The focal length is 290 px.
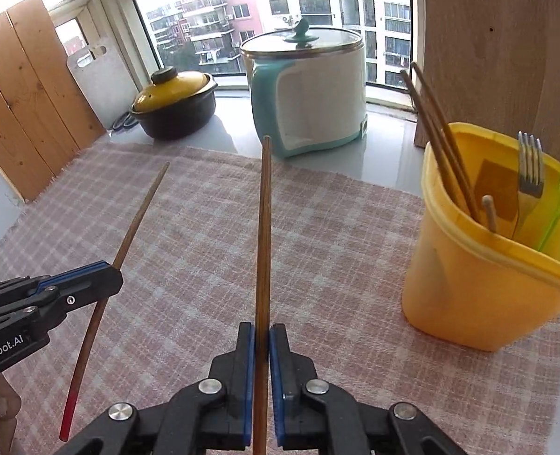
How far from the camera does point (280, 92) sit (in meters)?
0.305

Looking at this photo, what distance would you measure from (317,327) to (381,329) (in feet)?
0.186

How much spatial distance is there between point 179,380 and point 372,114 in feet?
1.589

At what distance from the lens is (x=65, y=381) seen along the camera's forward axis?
0.214 m

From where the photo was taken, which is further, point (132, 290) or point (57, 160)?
point (57, 160)

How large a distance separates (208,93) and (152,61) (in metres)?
0.362

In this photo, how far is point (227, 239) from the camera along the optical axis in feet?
1.025

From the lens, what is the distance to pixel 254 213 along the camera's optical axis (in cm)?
33.3

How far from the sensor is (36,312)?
0.293ft

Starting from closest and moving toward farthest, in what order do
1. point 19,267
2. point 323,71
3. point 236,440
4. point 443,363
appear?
point 236,440 < point 443,363 < point 323,71 < point 19,267

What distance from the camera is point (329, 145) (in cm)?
38.8

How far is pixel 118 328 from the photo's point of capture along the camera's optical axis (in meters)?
0.254

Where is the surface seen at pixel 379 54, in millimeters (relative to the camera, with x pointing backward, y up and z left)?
(-439, 323, -188)

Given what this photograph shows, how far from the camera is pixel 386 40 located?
411 millimetres

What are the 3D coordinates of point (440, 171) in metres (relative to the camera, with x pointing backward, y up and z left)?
(-0.137, 0.032, -0.088)

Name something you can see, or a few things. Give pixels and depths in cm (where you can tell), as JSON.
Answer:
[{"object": "fork", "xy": [530, 174]}, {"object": "holder", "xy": [488, 290], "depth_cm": 13.0}]

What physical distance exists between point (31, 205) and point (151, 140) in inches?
12.95

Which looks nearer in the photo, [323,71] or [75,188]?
[323,71]
